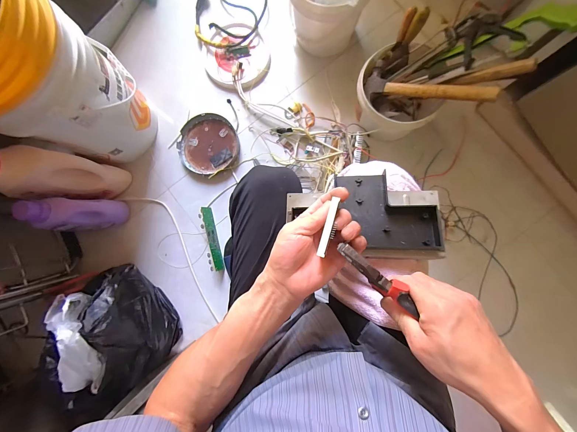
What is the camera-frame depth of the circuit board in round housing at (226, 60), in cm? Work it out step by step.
Edge pixels: (203, 56), (270, 56)
Physical size parallel to the image plane: about 22.6 cm
Size in pixels = 270 - 203 = 67 px
Focal length: about 250 px
Distance = focal length * physical size / size in pixels = 250 * 22.6 / 67 = 84.3 cm
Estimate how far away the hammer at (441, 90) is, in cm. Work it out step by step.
Edge pixels: (364, 83), (500, 88)
Physical size parallel to the image plane: about 33.8 cm
Size in pixels = sqrt((500 - 364)^2 + (88 - 83)^2) = 136 px
Distance = focal length * physical size / size in pixels = 250 * 33.8 / 136 = 62.1 cm
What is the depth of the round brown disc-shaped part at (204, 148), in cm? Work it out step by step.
Edge pixels: (176, 144), (240, 144)
Physical size parallel to the image plane: about 21.3 cm
Size in pixels = 240 - 176 = 64 px
Distance = focal length * physical size / size in pixels = 250 * 21.3 / 64 = 83.2 cm
